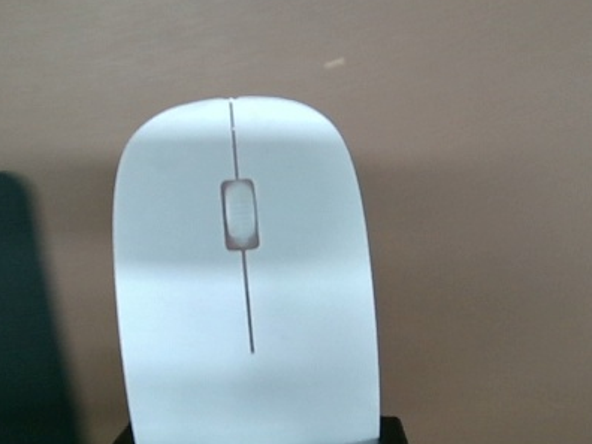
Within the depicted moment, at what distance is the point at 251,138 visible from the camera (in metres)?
0.130

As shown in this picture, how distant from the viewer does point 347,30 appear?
222 millimetres

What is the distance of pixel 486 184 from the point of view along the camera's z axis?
0.798 feet

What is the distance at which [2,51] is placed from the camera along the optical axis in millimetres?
207

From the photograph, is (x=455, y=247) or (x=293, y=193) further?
(x=455, y=247)

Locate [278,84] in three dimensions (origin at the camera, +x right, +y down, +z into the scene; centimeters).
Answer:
(-0.7, -5.3, 22.3)

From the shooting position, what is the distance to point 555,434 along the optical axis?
0.898 feet

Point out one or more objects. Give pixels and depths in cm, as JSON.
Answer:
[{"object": "mouse", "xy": [247, 317], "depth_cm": 12.9}]

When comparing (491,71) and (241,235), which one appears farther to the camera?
(491,71)

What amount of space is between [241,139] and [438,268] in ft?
0.473

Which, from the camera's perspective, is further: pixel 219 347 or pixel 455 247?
pixel 455 247

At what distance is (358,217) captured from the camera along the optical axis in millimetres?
132

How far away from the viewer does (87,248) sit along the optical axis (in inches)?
8.86

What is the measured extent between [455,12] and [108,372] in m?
0.201

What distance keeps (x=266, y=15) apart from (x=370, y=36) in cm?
4.0

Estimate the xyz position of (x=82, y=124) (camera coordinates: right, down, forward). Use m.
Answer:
(-0.079, -0.036, 0.216)

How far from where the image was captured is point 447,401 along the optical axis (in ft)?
0.859

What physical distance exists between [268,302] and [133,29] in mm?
132
